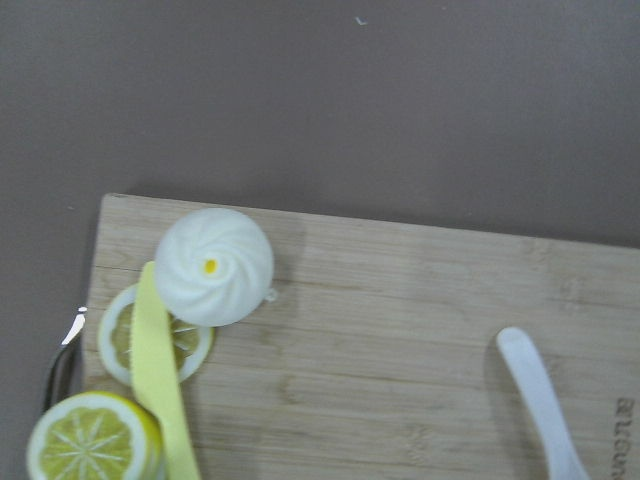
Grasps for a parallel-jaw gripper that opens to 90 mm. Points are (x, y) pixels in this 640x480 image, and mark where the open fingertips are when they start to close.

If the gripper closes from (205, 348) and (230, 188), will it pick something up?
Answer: Yes

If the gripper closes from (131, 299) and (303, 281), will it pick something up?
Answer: Yes

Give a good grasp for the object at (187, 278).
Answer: [[215, 344], [218, 192]]

